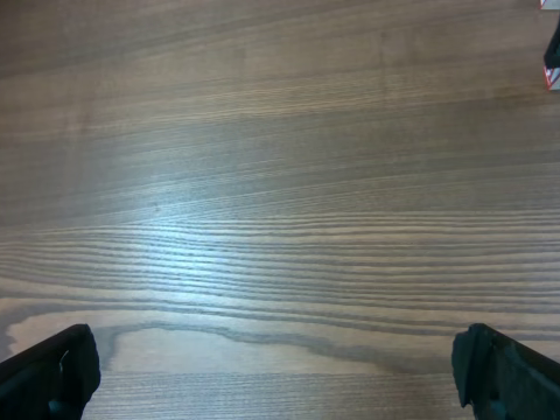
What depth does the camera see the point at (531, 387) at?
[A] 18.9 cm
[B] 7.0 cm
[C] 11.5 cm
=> [B]
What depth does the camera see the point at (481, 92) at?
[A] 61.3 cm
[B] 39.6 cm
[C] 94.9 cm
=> [B]
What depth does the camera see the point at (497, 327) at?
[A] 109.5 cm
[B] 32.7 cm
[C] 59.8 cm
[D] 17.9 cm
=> [B]
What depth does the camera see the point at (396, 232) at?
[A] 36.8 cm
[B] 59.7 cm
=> [A]
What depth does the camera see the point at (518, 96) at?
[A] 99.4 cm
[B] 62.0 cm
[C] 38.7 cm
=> [C]
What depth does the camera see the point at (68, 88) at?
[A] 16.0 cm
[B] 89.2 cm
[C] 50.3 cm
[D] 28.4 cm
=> [C]
